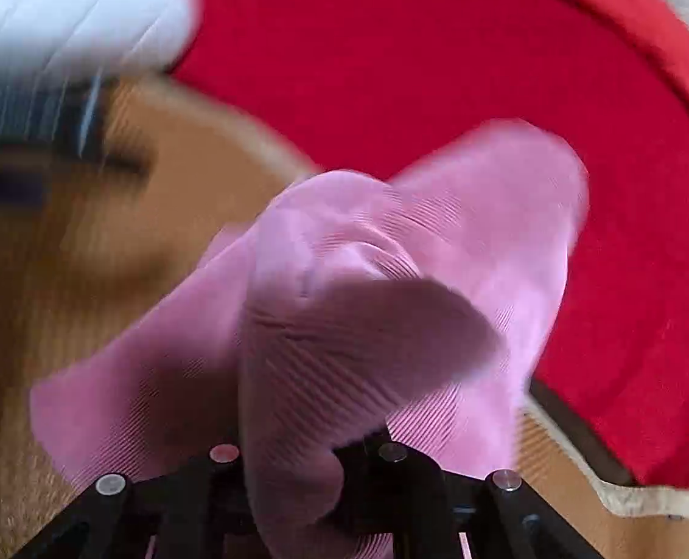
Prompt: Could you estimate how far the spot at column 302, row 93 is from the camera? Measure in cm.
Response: Approximately 45.3 cm

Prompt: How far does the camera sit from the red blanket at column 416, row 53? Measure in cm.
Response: Approximately 43.7 cm

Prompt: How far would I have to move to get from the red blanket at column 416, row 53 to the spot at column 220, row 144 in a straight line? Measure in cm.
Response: Approximately 29.2 cm

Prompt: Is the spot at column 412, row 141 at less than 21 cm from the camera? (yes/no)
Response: No

